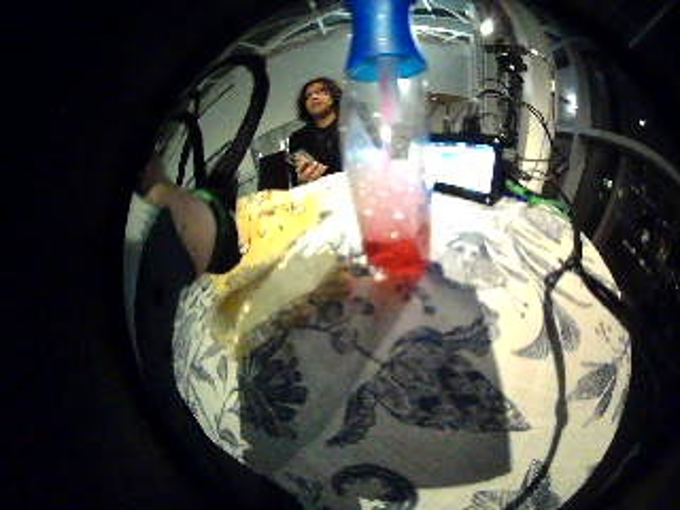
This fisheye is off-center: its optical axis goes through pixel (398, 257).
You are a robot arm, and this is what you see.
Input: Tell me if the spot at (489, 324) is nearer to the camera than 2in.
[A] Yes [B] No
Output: B
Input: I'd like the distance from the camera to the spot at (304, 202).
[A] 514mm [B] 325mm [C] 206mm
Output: C
